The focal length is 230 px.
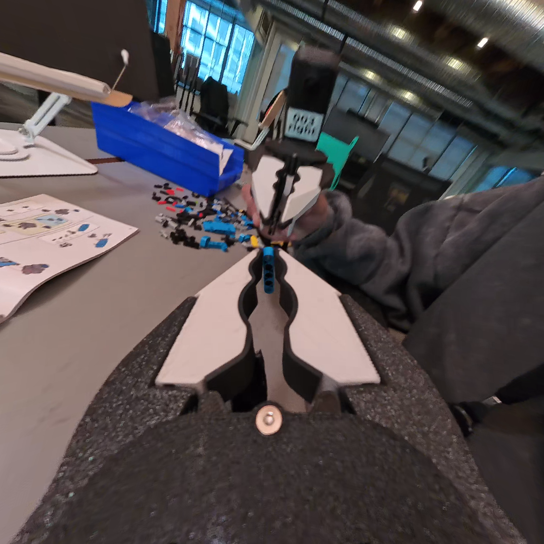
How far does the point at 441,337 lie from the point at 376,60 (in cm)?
612.9

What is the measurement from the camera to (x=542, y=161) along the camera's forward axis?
406.1 cm

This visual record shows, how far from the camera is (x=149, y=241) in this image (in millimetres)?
320

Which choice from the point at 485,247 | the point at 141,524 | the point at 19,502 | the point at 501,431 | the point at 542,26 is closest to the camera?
the point at 141,524

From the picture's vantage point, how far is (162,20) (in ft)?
14.096

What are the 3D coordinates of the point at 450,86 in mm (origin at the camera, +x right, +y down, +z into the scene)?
(3186, -3318, 4084)

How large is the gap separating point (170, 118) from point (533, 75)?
5.744 meters

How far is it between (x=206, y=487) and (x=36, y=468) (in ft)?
0.514

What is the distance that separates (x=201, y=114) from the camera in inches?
87.70

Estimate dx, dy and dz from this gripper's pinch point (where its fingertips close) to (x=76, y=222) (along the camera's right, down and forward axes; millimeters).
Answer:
(-247, -48, 135)

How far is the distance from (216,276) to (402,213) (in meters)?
1.324

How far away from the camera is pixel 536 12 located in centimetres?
221.3

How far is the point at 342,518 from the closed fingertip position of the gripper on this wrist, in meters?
0.128

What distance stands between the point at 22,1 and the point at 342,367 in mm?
485

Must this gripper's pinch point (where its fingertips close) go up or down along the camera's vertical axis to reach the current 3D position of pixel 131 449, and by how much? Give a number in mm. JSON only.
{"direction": "down", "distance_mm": 51}

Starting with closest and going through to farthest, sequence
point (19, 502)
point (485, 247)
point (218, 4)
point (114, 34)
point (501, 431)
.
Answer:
point (19, 502) → point (501, 431) → point (485, 247) → point (114, 34) → point (218, 4)

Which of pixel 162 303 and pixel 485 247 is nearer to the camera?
pixel 162 303

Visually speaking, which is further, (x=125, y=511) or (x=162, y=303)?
(x=162, y=303)

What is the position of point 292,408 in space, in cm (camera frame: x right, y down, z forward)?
(1.8, 12.4, 20.8)

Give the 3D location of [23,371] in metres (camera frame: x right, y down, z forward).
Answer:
(-0.168, 0.067, 0.154)

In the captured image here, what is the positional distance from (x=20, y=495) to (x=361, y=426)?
178mm

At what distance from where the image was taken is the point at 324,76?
215 millimetres

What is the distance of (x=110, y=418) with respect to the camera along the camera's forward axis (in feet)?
0.181

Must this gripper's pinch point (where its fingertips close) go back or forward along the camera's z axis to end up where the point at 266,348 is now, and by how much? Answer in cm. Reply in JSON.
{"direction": "forward", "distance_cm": 9.9}

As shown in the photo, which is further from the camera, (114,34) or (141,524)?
(114,34)

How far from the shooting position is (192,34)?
4.632 m

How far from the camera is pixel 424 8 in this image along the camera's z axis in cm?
341.5
